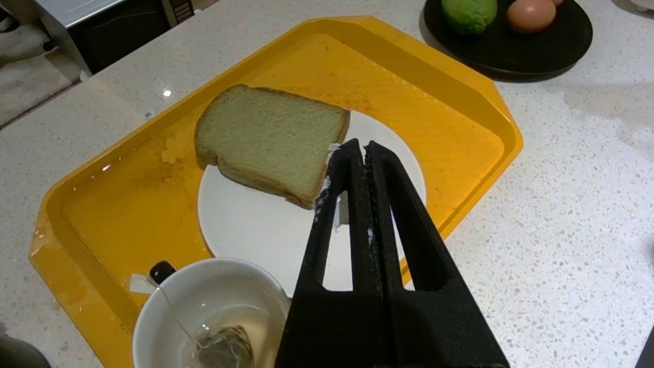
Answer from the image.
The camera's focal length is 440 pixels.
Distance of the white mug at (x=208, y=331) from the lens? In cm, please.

About 31.2 centimeters

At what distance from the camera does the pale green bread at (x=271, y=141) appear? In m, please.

About 0.416 meters

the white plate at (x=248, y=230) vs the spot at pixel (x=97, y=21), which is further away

The spot at pixel (x=97, y=21)

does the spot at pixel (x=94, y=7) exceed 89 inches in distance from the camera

No

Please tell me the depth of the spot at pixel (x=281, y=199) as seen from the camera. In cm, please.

About 40.2 centimeters

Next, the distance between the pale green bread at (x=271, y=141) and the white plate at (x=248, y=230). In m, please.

About 0.088 meters

